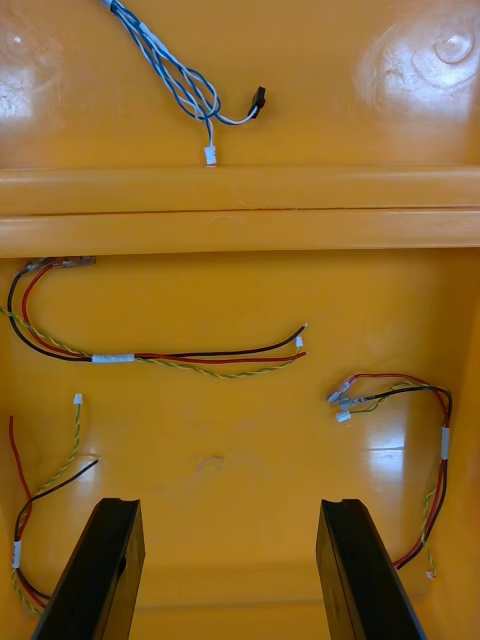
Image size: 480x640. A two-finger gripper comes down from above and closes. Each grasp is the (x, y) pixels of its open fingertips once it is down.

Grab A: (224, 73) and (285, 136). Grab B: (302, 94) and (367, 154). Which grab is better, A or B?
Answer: A

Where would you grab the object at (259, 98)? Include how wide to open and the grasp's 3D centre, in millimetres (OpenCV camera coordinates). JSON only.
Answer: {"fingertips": [[217, 78], [288, 139]], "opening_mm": 44, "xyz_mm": [11, -102, 191]}

